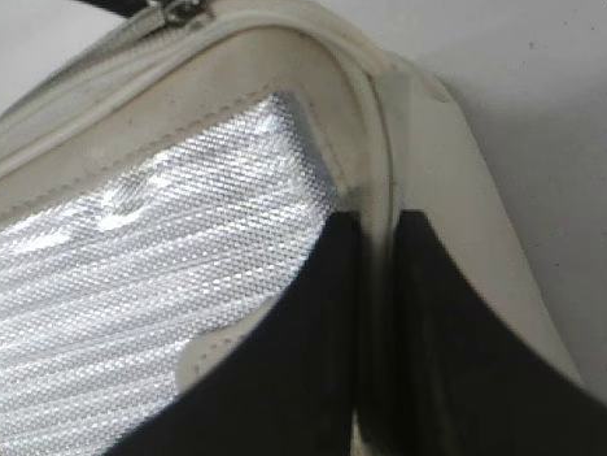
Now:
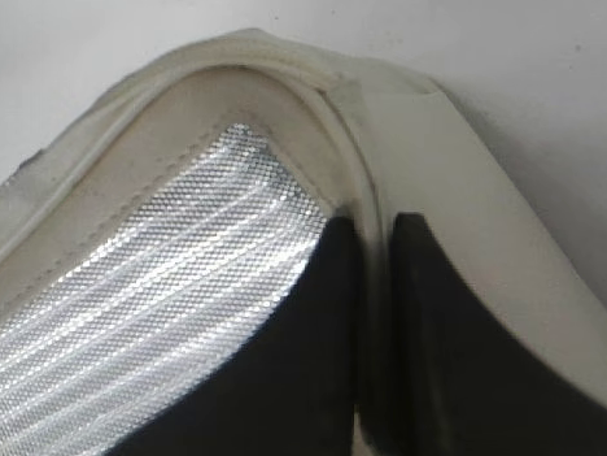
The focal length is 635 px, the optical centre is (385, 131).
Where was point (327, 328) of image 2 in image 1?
on the gripper
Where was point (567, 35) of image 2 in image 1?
[522, 31]
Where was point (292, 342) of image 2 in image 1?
on the gripper
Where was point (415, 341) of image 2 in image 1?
on the gripper
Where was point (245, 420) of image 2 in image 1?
on the gripper
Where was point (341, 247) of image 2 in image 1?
on the gripper
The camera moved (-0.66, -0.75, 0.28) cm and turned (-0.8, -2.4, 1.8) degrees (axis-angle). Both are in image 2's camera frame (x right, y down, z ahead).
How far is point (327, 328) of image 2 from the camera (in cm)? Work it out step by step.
Match in image 1: it moves with the camera, so can't triangulate
Depth ≈ 8.0 cm
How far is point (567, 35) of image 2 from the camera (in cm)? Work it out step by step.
Match in image 1: (522, 31)
Lens distortion: small
Without the rotation = (522, 31) rotated by (0.8, 2.4, -1.8) degrees = (547, 16)
Disparity in x = 547 − 567 = -20 px
Pixels from centre = 547 − 385 = 162 px
Depth = (focal length × move right − pixels from centre × move ahead) / disparity = (635 × (-0.66) − 162 × 0.28) / (-20) = (-419.1 − 45.36) / (-20) = -464.46 / (-20) = 23.2 cm
